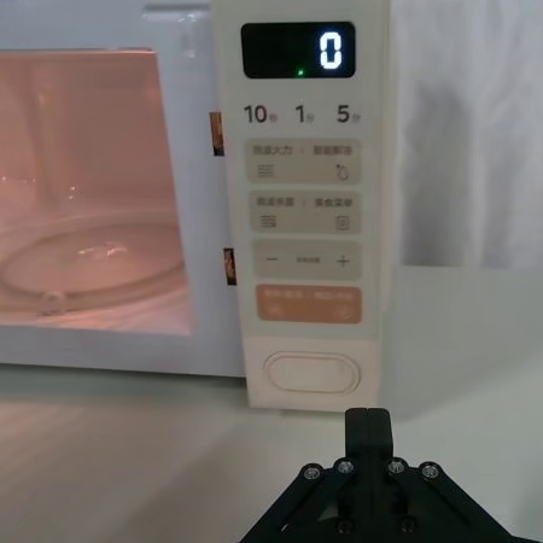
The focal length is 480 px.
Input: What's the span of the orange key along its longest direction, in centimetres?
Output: approx. 5.9 centimeters
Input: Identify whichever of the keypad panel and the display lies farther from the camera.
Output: the keypad panel
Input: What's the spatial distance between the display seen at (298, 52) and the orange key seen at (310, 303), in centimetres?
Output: approx. 12.9 centimeters
